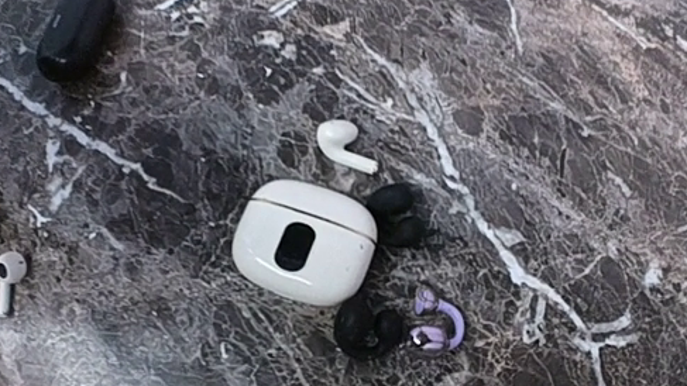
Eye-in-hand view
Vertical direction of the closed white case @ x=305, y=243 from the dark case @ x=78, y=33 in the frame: down
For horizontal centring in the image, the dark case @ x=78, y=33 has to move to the right.
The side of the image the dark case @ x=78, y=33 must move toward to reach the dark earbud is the right.
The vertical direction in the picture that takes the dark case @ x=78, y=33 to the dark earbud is down.
